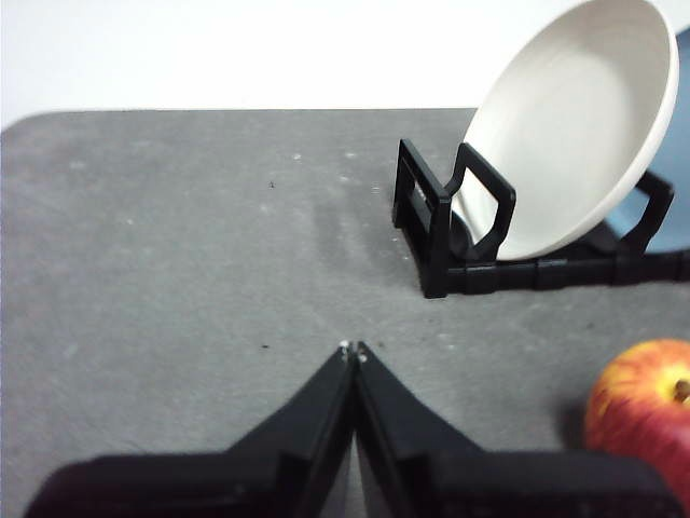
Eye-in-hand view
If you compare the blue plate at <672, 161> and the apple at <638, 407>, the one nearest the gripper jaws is the apple.
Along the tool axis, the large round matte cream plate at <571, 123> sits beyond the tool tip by 28 cm.
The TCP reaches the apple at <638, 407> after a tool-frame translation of 11 cm right, 5 cm down and 6 cm forward.
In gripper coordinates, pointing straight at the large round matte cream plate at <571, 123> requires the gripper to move up.
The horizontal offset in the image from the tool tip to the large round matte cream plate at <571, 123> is 17 cm right.
